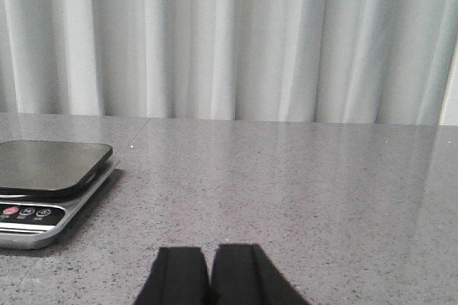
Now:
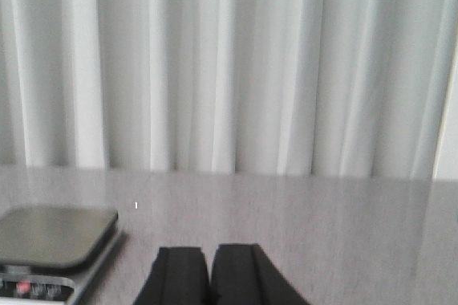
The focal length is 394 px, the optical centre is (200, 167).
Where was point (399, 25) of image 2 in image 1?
out of view
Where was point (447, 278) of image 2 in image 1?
[456, 208]
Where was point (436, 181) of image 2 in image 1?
[443, 127]
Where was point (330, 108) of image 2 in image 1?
[335, 50]
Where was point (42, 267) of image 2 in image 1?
[31, 194]
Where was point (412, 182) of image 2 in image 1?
[418, 127]
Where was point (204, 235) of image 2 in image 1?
[202, 173]
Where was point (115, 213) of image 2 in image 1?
[110, 149]
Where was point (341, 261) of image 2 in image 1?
[345, 193]
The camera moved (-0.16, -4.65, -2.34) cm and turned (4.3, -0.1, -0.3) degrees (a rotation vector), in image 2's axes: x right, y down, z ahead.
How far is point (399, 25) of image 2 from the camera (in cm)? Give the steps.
Same point in image 1: out of view, so can't triangulate
Depth by eye ≈ 74.1 cm
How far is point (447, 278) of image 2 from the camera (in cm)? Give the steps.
Same point in image 1: (456, 208)
Lens distortion: small
Corrected for the turn = (456, 208) rotated by (-4.3, 0.1, 0.3) degrees = (459, 240)
Disparity in y = 240 − 278 = -38 px
Pixels from centre = 240 − 167 = 73 px
Depth = (focal length × move down − pixels from centre × move ahead) / disparity = (394 × (-4.65) − 73 × (-2.34)) / (-38) = (-1832.1 − (-170.82)) / (-38) = -1661.28 / (-38) = 43.7 cm
